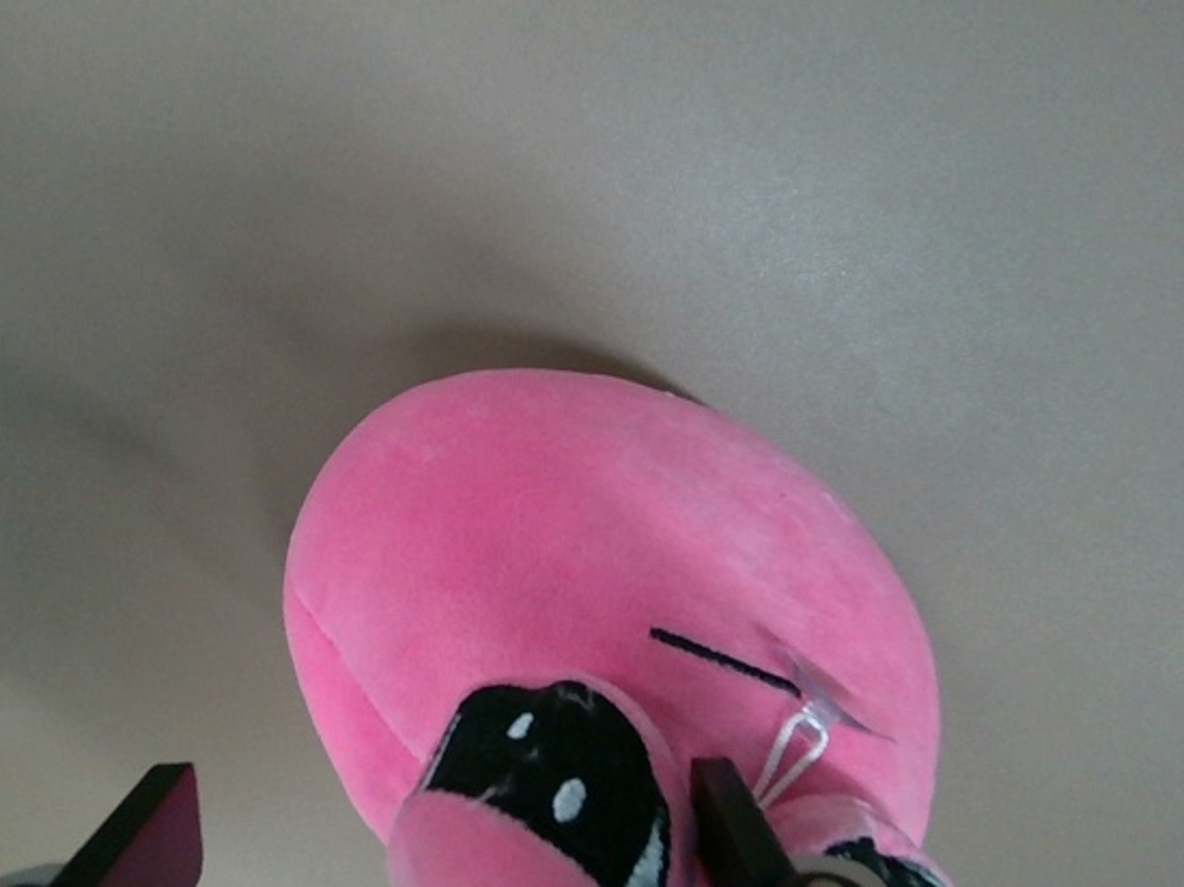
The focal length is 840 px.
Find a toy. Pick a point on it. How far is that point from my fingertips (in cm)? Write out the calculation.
Where the fingertips would meet: pixel (445, 776), depth ≈ 16.4 cm
Toy: pixel (569, 588), depth ≈ 21.8 cm
Forward = object depth - fingertip depth = 21.8 - 16.4 = 5.4 cm
Right of the fingertips ≈ 2.9 cm
Down from the fingertips ≈ -2.9 cm
Total distance = √(forward² + right² + down²) = √(5.4² + 2.9² + (-2.9)²) = 6.8 cm
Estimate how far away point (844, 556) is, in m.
0.24
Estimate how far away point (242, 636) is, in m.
0.31
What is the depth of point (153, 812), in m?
0.13
